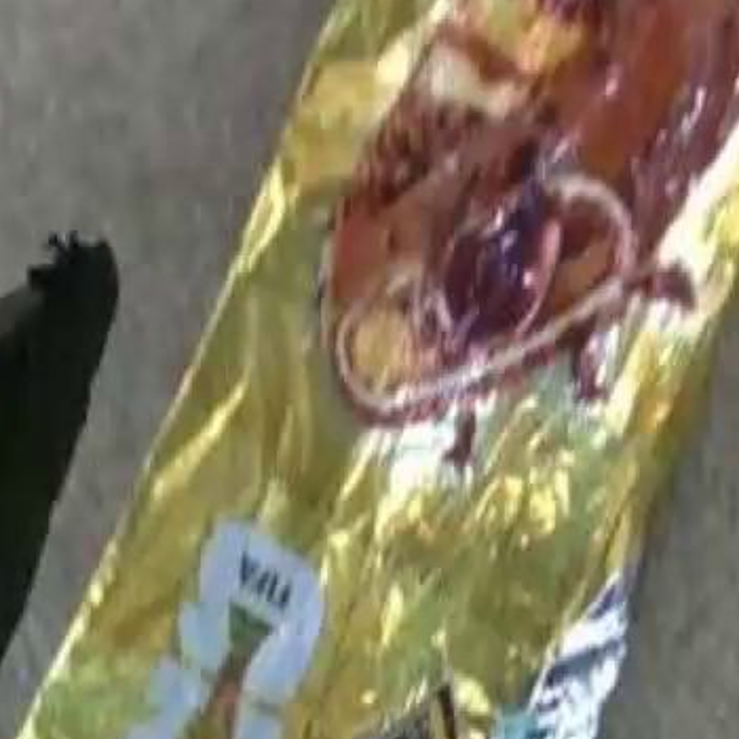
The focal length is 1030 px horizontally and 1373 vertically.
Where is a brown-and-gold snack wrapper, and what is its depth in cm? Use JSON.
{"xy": [345, 647], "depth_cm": 14.1}
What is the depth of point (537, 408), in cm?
14.5
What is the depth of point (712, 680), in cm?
14.9
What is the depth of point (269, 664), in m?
0.140
